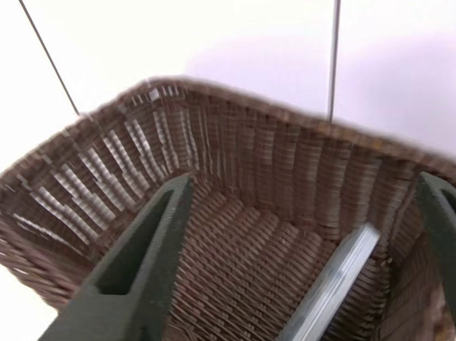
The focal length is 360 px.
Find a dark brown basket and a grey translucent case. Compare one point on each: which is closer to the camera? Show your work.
Dark brown basket: pixel (247, 142), depth ≈ 31.4 cm
Grey translucent case: pixel (321, 308), depth ≈ 23.3 cm
Depths: 23.3 < 31.4
Closer: grey translucent case
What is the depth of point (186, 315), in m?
0.270
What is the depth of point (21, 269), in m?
0.193
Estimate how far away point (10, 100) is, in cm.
44.9
